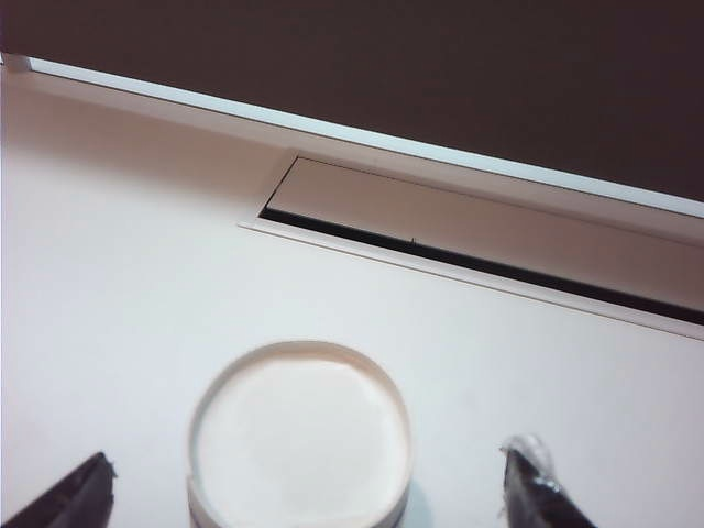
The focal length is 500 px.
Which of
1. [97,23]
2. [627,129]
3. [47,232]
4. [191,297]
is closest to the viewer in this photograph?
[191,297]

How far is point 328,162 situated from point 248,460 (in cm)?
37.0

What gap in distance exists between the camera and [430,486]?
0.847 feet

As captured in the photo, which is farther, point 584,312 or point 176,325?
point 584,312

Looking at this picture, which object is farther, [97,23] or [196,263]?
[97,23]

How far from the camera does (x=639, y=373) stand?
0.323m

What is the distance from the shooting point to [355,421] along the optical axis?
0.120 meters

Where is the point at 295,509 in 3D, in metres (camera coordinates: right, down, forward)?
(-0.013, 0.051, 0.104)

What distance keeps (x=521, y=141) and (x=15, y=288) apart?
0.395 m

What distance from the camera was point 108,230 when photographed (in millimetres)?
369

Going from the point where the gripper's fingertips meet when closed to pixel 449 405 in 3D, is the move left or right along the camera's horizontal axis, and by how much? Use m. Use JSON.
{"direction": "right", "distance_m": 0.062}

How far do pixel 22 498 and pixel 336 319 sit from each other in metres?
0.188

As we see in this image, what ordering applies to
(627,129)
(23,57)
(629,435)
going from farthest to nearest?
(23,57), (627,129), (629,435)

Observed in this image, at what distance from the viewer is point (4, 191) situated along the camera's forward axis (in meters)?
0.387

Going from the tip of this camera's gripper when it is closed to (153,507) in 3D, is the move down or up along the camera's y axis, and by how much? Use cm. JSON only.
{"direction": "down", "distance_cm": 8.0}

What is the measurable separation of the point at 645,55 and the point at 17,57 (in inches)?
22.45

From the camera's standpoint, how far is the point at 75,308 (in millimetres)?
317

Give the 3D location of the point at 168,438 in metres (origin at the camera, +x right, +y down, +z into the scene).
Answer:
(-0.100, 0.093, 0.264)

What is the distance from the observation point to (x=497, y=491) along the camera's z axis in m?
0.090

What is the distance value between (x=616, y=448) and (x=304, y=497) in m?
0.244

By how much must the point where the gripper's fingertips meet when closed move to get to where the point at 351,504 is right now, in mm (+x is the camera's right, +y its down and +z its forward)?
(7, 14, 10)

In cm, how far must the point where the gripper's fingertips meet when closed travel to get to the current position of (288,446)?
2.0

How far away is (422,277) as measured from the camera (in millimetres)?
364

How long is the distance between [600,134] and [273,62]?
0.281 m

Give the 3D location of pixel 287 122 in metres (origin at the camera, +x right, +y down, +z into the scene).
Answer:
(-0.070, -0.138, 0.493)

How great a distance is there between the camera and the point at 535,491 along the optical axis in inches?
3.29

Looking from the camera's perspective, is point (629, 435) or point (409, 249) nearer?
point (629, 435)
